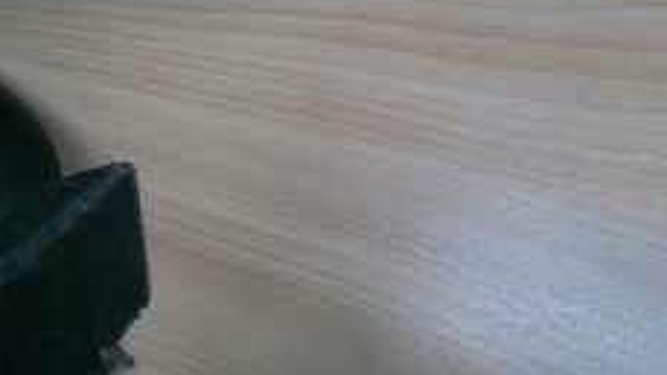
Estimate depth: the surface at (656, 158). Somewhere near 0.141 m.
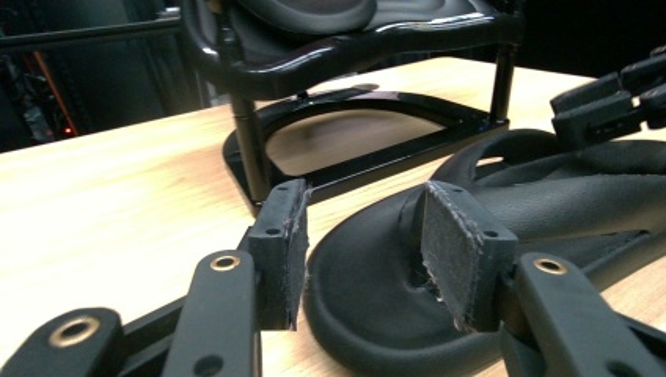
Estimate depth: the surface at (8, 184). Somewhere near 0.362 m.
